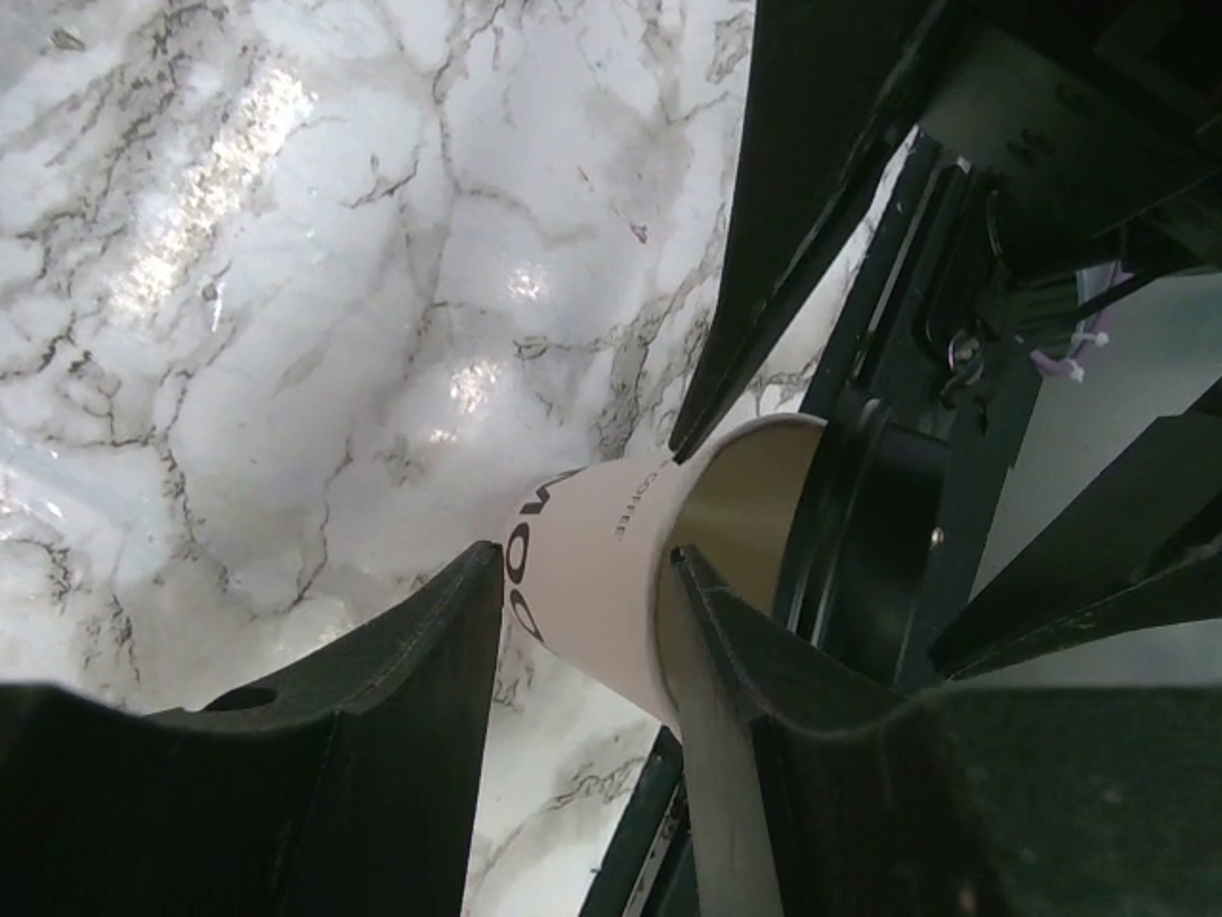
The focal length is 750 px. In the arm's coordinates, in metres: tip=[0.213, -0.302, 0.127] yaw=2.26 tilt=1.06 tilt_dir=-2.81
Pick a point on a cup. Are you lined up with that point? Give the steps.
Cup: pixel (592, 535)
Where the gripper would land, going straight down: (413, 548)
Offset right in the picture ≈ 0.024 m
Offset up in the picture ≈ 0.004 m
Picture right, in the arm's axes = (cos(yaw), sin(yaw)) = (cos(2.26), sin(2.26)) = (-0.636, 0.772)
Picture up, in the arm's axes = (-sin(yaw), cos(yaw)) = (-0.772, -0.636)
Move = offset right · picture right + offset up · picture up = 0.024 · (-0.636, 0.772) + 0.004 · (-0.772, -0.636) = (-0.018, 0.016) m
Goal = tip + move = (0.213, -0.302) + (-0.018, 0.016) = (0.195, -0.286) m
Length of the move = √((-0.018)² + 0.016²) = 0.024 m
Lined up (within 0.02 m)? 0.024 ≥ 0.02, so no
